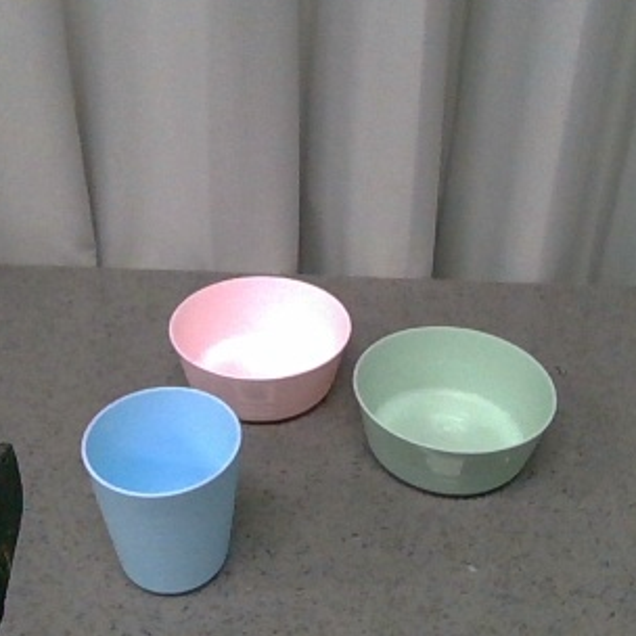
Can you estimate how wide the green bowl actually is (centimeters)?
Answer:
11.5 cm.
How far off is the green bowl from whoever took this picture (centimeters)?
Answer:
54.9 cm.
